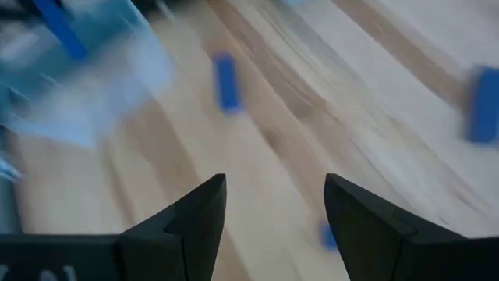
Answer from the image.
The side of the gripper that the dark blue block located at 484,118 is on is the right.
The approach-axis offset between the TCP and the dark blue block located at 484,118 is 5 inches.
